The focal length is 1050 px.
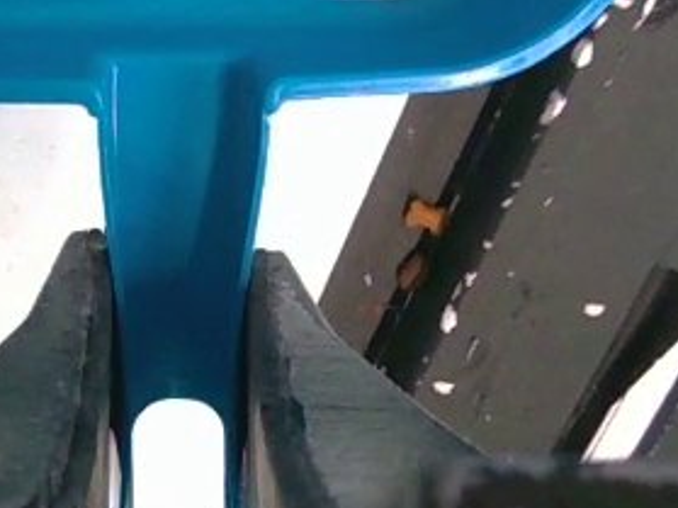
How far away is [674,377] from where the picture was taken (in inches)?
10.23

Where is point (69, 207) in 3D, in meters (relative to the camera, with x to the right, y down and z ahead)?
(-0.060, -0.010, 0.226)

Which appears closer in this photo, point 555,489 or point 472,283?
point 555,489

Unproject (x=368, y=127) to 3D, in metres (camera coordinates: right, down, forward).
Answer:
(0.006, -0.028, 0.227)

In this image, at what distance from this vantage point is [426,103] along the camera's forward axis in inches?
9.10

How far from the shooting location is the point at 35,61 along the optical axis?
12.2 centimetres

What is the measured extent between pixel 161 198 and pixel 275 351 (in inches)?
1.16

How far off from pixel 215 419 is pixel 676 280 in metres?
0.15

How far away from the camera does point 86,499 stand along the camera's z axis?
7.0cm

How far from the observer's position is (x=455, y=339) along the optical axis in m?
0.25

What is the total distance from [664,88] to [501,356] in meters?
0.07

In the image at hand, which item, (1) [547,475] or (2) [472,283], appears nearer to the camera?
(1) [547,475]

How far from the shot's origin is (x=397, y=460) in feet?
0.26

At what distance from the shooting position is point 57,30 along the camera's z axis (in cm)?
12.8

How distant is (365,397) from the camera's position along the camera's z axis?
9.2 centimetres

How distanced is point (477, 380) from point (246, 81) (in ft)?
0.49

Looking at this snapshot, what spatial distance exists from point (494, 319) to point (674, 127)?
5.8cm

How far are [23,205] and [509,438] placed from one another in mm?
128

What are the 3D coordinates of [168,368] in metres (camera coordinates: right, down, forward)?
(-0.020, 0.013, 0.124)

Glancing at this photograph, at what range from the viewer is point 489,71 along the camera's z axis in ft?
0.42
